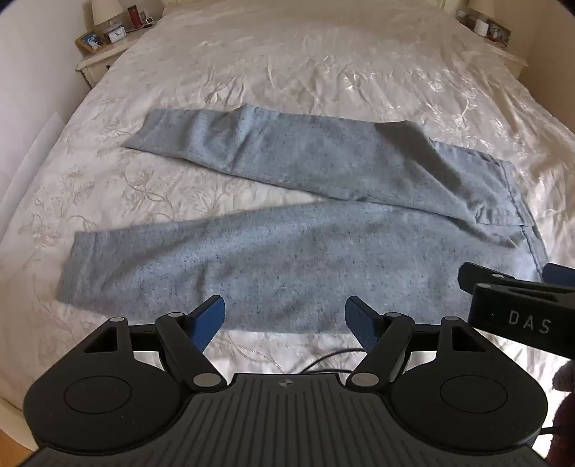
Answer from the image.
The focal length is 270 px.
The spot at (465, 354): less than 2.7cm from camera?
No.

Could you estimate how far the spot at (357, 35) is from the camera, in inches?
Roughly 30.3in.

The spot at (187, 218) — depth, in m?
I'd estimate 0.458m.

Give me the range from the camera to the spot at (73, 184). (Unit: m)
0.478m from the camera.

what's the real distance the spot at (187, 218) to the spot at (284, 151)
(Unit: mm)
Somewhere around 225mm.

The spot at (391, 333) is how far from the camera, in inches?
Depth: 3.4in.

